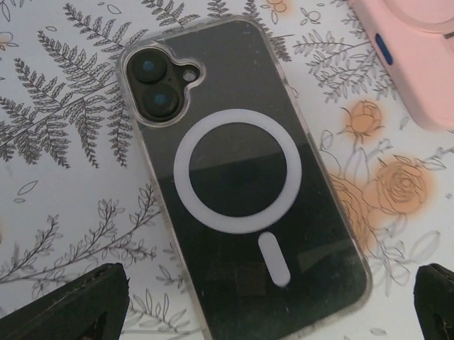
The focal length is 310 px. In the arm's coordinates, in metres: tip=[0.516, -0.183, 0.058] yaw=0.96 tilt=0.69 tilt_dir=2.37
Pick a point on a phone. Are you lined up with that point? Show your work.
Phone: pixel (276, 265)
Spot straight below the gripper: (261, 271)
Gap right in the picture: about 0.006 m
Gap up in the picture: about 0.002 m
Picture right, in the arm's axes = (cos(yaw), sin(yaw)) = (cos(0.96), sin(0.96)) = (0.574, 0.819)
Picture up, in the arm's axes = (-sin(yaw), cos(yaw)) = (-0.819, 0.574)
Move = gap right * picture right + gap up * picture up = 0.006 * (0.574, 0.819) + 0.002 * (-0.819, 0.574) = (0.002, 0.006) m
New position = tip + move = (0.516, -0.183) + (0.002, 0.006) = (0.518, -0.177) m
Length of the move = sqrt(0.002^2 + 0.006^2) = 0.006 m
Lined up (within 0.02 m)? 0.006 < 0.02, so yes
